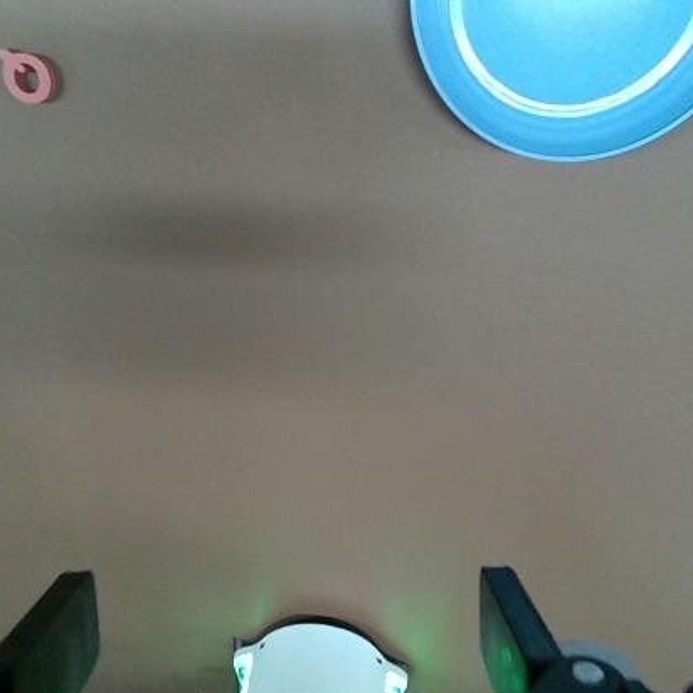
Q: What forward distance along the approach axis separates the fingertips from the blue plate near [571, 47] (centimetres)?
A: 25 cm
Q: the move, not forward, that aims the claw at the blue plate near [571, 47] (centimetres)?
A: right: 16 cm, then up: 21 cm
